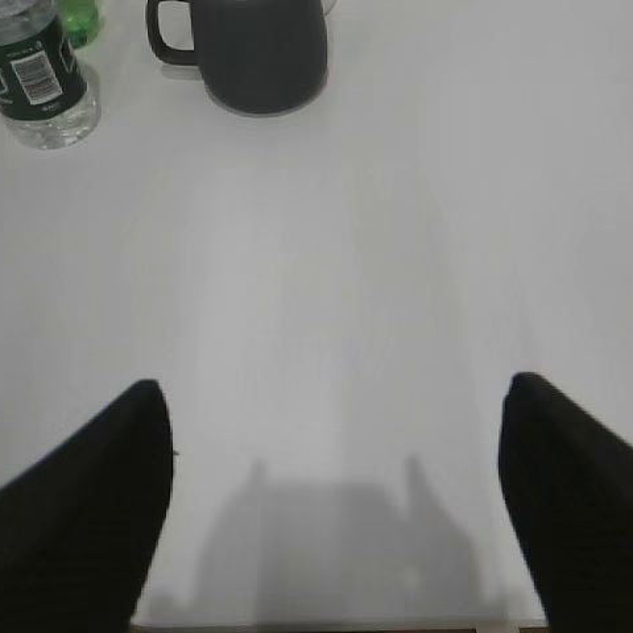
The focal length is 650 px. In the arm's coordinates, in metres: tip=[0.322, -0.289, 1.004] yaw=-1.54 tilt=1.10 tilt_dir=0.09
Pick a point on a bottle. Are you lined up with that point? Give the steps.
Bottle: pixel (15, 38)
Spot straight below the gripper: (380, 625)
Gap right in the image ≈ -0.181 m
Gap up in the image ≈ 0.280 m
Image right, in the arm's axes = (cos(yaw), sin(yaw)) = (cos(-1.54), sin(-1.54)) = (0.031, -1.000)
Image up, in the arm's axes = (-sin(yaw), cos(yaw)) = (1.000, 0.031)
Move = gap right × image right + gap up × image up = -0.181 × (0.031, -1.000) + 0.280 × (1.000, 0.031) = (0.274, 0.190) m
Goal = tip + move = (0.322, -0.289) + (0.274, 0.190) = (0.596, -0.099) m
Distance to move = √(0.274² + 0.190²) = 0.333 m
Lined up (within 0.02 m)? 0.333 ≥ 0.02, so no
